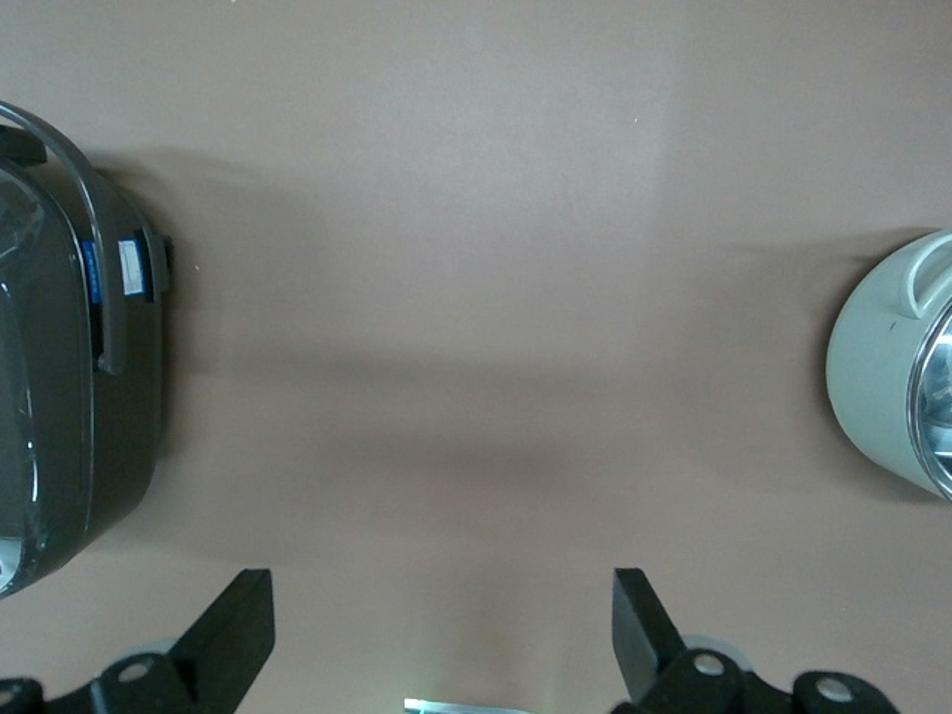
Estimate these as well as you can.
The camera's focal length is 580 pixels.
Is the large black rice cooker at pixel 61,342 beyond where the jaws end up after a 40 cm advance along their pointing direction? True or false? false
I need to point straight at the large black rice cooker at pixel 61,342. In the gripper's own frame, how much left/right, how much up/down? 11.4 in left, 2.2 in up.
